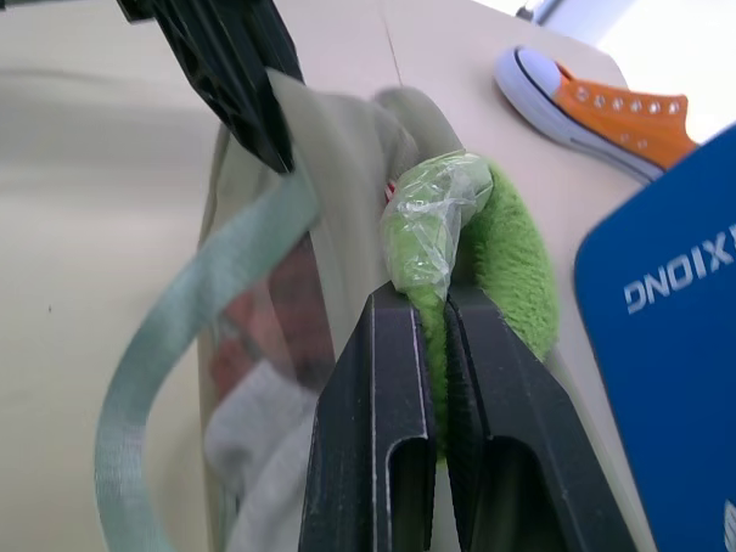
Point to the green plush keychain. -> (496,252)
